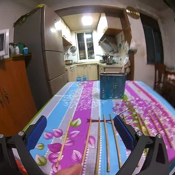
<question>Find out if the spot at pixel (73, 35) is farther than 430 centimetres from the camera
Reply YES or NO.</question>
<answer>NO</answer>
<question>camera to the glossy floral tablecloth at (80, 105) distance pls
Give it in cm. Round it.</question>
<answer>approx. 42 centimetres</answer>
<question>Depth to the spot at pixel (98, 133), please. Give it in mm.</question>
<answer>approx. 245 millimetres</answer>
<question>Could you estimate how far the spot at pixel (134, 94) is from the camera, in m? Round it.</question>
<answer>approx. 0.49 metres</answer>
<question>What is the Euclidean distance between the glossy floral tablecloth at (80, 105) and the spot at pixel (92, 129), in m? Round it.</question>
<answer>approx. 0.18 metres</answer>
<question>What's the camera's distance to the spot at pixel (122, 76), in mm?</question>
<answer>approx. 408 millimetres</answer>
